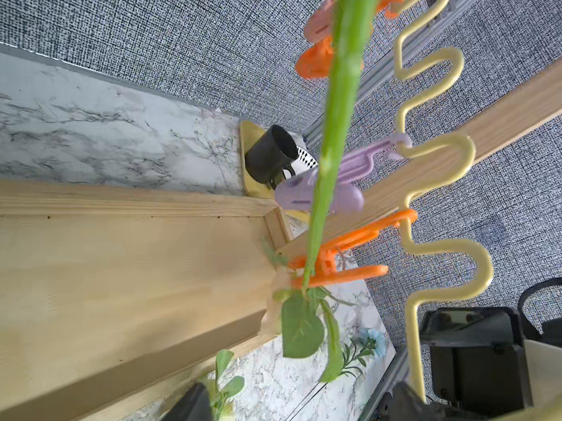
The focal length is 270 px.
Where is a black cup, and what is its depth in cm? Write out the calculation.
Position in the image: (272, 153)
Endpoints: (254, 179), (293, 139)
Size in the image = sqrt((293 - 254)^2 + (179 - 139)^2) = 56 px
Real size: about 12.0 cm
Distance = focal length * real size / size in the image = 270 * 12.0 / 56 = 57.9 cm
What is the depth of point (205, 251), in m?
0.437
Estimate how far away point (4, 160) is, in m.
0.295
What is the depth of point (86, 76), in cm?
39.8
